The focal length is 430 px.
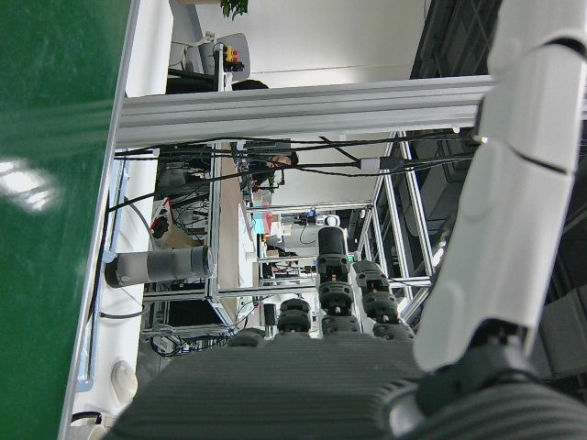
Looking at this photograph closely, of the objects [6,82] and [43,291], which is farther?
[43,291]

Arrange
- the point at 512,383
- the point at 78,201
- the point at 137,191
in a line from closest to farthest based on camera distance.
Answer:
the point at 512,383
the point at 78,201
the point at 137,191

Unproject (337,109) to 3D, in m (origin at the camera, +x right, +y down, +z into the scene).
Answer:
(0.052, -0.138, 0.519)

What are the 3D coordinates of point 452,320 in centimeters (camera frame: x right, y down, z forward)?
(2.8, 1.7, 7.4)

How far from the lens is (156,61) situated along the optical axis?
1361mm

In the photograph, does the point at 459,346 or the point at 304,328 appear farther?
the point at 304,328

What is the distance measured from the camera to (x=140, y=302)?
1.149 metres

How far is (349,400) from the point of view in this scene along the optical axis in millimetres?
81

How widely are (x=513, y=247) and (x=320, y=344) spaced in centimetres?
5.1

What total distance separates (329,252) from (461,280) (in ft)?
0.536

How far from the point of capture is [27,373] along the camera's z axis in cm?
21.6

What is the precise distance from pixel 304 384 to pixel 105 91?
0.317 metres

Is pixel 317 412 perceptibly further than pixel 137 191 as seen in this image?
No

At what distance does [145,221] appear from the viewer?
1.059m

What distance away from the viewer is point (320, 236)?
24.9 cm

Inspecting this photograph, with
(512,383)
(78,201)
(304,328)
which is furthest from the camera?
(78,201)

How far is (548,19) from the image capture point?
0.249 ft

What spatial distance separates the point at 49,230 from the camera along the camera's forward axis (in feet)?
0.799

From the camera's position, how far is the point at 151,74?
51.51 inches

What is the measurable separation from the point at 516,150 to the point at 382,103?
1.555 ft

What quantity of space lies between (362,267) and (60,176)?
19.0 centimetres

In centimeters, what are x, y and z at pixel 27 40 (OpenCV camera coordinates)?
(-14.7, -10.0, 23.2)

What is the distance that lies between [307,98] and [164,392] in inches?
18.89
